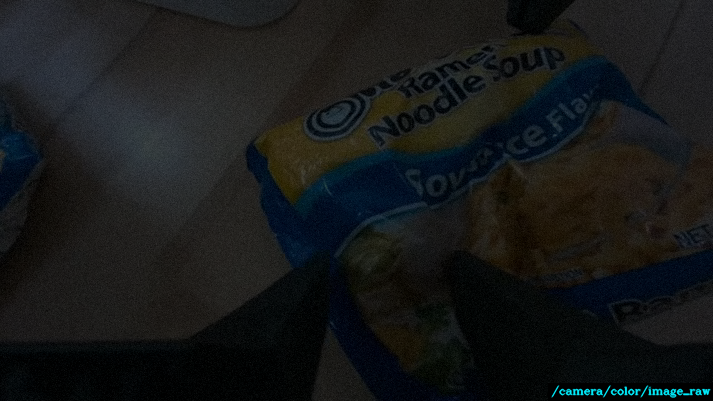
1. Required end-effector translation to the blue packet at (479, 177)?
I can touch the blue packet at (479, 177) with my fingertips by moving 0.02 metres to the right, 0.03 metres up and 0.00 metres forward.
